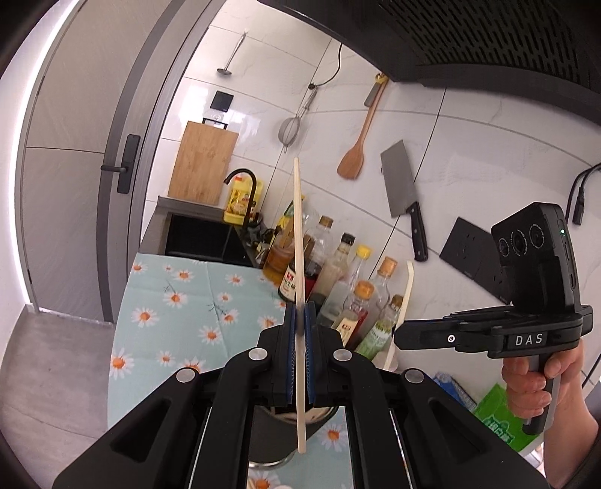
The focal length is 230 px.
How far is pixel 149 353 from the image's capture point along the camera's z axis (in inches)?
12.27

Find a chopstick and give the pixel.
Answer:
(299, 240)

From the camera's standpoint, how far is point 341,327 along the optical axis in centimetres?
44.3

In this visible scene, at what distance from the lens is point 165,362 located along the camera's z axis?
314 mm

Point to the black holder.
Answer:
(270, 436)

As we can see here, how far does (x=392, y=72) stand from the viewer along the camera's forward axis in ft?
1.445

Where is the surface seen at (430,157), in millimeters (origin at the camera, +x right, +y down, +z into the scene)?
(283, -207, 424)

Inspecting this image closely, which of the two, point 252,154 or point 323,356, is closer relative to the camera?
point 323,356

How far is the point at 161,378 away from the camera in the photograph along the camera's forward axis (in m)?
0.281

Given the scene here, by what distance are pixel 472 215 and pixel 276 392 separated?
43.8 cm

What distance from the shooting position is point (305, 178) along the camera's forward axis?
2.804ft

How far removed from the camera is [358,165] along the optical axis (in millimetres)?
605

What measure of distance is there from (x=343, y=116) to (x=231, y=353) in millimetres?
783

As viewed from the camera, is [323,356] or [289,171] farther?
[289,171]

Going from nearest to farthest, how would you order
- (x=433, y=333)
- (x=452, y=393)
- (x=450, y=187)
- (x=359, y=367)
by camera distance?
(x=359, y=367), (x=433, y=333), (x=452, y=393), (x=450, y=187)

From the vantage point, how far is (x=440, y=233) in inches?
15.61

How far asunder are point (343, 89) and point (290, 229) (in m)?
0.584

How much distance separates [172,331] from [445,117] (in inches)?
28.94

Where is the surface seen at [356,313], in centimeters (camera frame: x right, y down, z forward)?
(10.7, 12.2, 43.8)
